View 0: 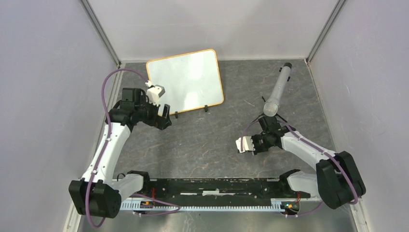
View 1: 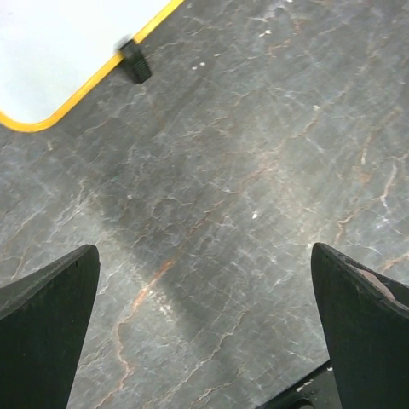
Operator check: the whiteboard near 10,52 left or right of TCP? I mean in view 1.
Left.
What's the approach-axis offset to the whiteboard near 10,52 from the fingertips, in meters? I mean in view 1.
0.140 m.
